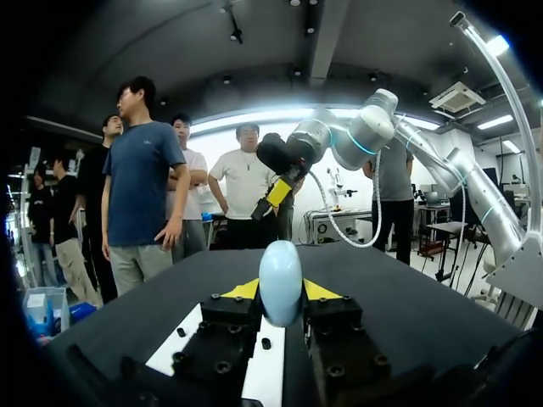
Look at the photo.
<question>Tell me how far into the scene the spot at pixel (305, 91) sits, measured from the camera. Give it in metres.</question>
<answer>2.75m.</answer>
<question>Tell me how far into the scene the spot at pixel (361, 194) sits, measured from the camera. Give it in metres.</question>
<answer>2.91m.</answer>
<question>the depth at the spot at pixel (414, 109), in metres?</question>
<answer>2.59m.</answer>
<question>distance from camera to the pale blue earbud case near (282, 275), in metres?</question>
<answer>0.09m.</answer>
